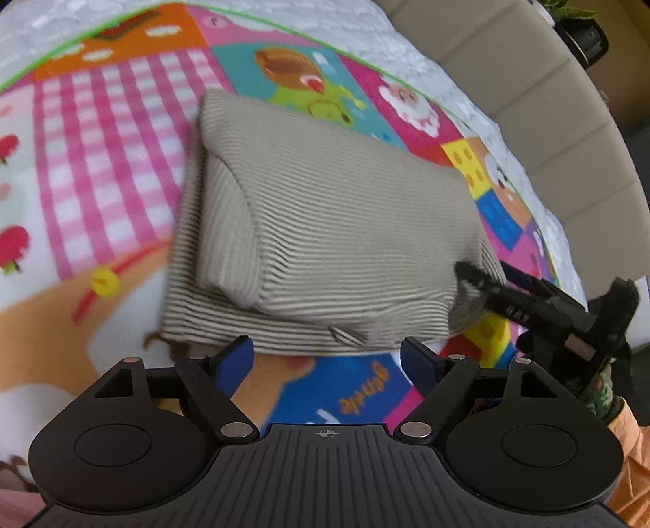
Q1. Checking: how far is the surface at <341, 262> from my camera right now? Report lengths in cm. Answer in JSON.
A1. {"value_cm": 18.7}

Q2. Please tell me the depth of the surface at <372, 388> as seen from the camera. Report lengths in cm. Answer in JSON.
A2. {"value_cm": 21.7}

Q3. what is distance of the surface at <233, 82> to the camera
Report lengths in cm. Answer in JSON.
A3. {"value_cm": 24.4}

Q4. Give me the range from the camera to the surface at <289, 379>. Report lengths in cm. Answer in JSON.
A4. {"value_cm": 18.9}

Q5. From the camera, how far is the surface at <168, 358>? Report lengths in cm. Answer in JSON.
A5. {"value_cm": 15.2}

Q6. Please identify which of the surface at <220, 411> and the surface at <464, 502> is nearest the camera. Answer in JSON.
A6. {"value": "surface at <464, 502>"}

